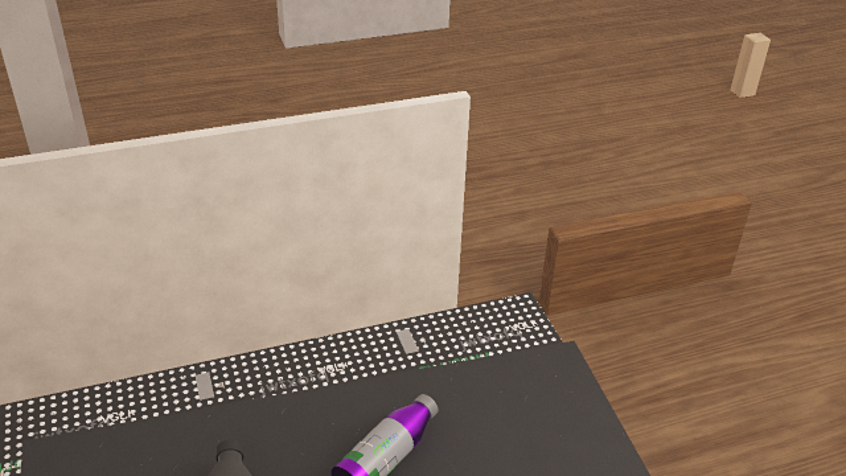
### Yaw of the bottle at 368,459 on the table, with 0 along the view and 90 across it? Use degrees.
About 36 degrees

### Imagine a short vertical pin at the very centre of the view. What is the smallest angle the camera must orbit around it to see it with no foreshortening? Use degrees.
About 38 degrees

